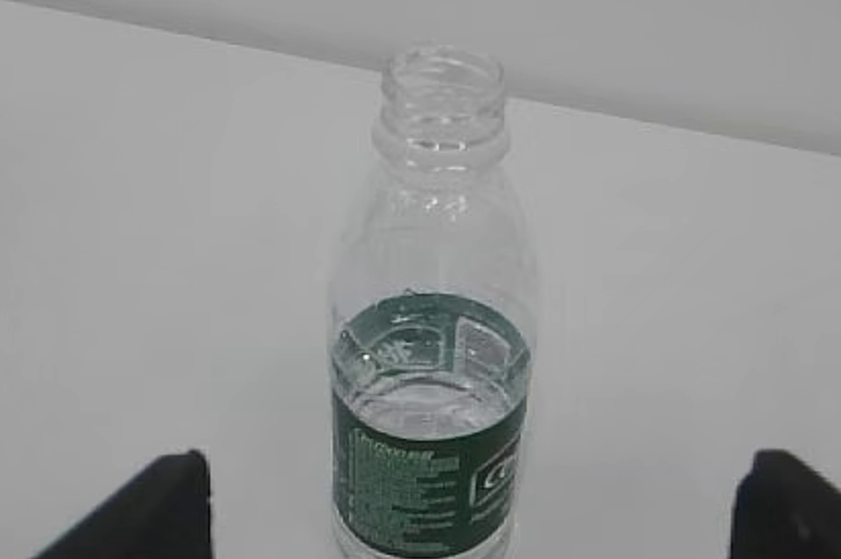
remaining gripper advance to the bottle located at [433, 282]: 132mm
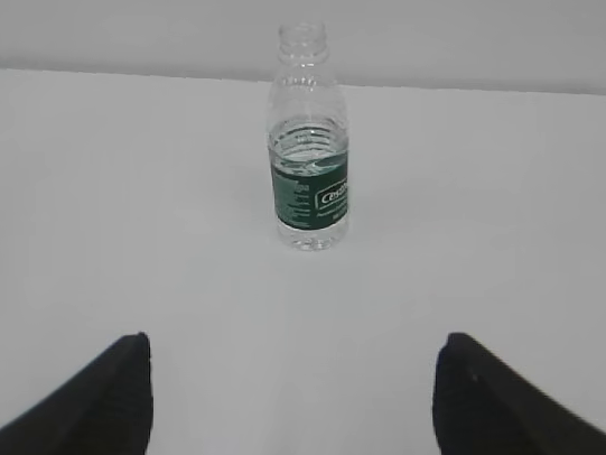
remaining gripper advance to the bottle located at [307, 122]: 266mm
